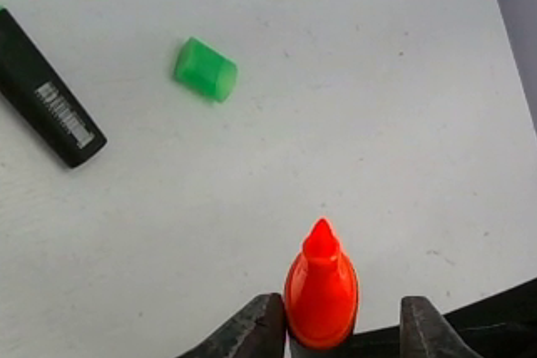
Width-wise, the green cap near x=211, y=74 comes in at 3.4cm.
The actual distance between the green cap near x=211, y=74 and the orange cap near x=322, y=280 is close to 26.4cm.
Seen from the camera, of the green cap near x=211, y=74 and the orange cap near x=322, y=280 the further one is the green cap.
